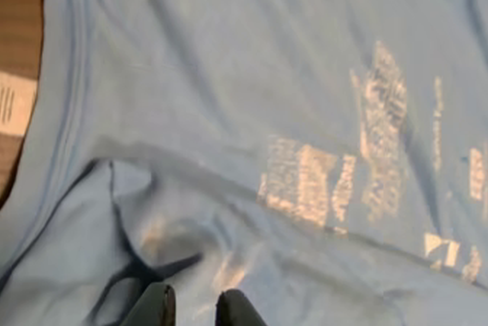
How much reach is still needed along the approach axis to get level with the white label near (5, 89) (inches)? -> ~4.9 in
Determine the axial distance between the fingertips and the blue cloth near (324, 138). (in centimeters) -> ~20.4 cm
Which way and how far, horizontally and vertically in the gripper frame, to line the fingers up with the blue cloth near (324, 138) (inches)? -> 3.2 in to the right and 2.4 in down
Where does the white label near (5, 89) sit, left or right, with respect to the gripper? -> left
